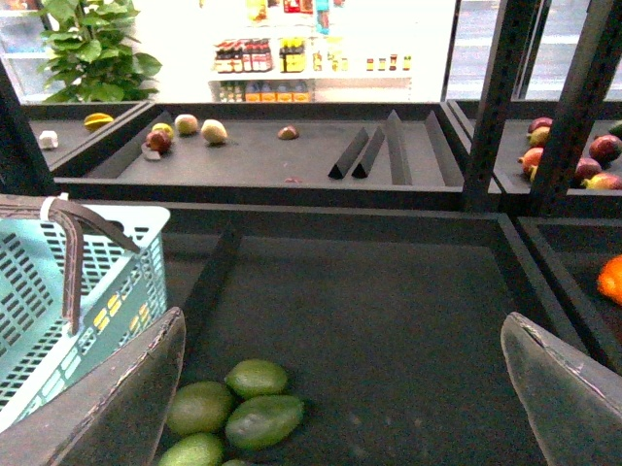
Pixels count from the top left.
How far away is the handle from the hand's fingertips? Tell me briefly.
Answer: Around 39.0 centimetres to the handle.
